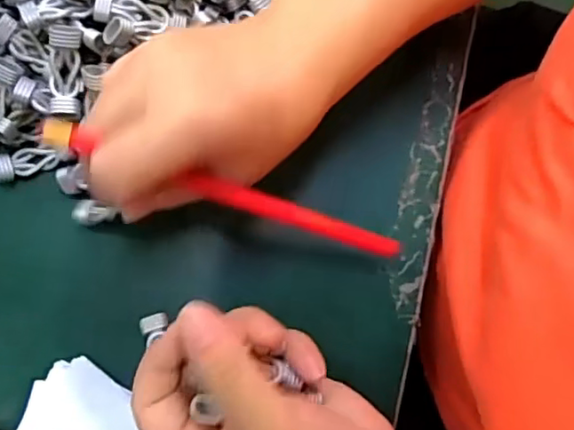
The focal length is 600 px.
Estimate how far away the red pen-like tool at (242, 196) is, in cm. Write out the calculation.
Edge pixels: (43, 128), (401, 248)
True span across the view ≈ 16.6 cm
Apparent span = √((401 - 43)² + (248 - 128)²) = 378 px
Depth = focal length × true span / apparent span = 600 × 16.6 / 378 = 26.3 cm
